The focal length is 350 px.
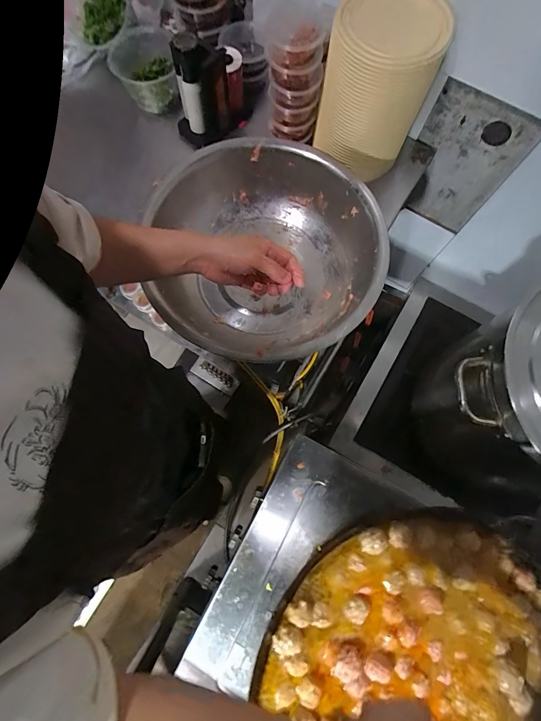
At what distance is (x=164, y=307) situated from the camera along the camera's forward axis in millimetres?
506

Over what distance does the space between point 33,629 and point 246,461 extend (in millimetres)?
1038

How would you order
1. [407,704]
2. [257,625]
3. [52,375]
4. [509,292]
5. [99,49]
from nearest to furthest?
[52,375], [407,704], [257,625], [99,49], [509,292]

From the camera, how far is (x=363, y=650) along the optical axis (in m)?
0.443

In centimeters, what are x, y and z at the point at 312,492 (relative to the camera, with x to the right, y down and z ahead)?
(7.6, 23.8, 63.7)

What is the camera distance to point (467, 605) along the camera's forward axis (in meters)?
0.458

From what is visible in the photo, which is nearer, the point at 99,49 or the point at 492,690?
the point at 492,690

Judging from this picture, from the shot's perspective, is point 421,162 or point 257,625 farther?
point 421,162

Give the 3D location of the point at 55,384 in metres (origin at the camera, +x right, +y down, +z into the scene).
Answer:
(-0.147, 0.016, 0.241)

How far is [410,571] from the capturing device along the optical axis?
1.520 ft

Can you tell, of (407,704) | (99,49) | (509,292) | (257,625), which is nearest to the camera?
(407,704)

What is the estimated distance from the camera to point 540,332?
69.3 cm

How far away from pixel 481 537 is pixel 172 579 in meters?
1.049

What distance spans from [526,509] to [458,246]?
614 millimetres

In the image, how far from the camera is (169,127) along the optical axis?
72.8cm

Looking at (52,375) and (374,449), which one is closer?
(52,375)

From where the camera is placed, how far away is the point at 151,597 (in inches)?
45.59

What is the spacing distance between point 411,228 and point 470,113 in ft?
0.962

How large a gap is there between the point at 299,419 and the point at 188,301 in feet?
1.747

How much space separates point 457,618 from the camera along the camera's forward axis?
45.3 centimetres

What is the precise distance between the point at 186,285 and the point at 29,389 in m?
0.418

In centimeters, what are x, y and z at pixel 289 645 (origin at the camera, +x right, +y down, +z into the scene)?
(2.3, 34.7, 43.1)

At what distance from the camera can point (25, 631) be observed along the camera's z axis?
0.666 ft
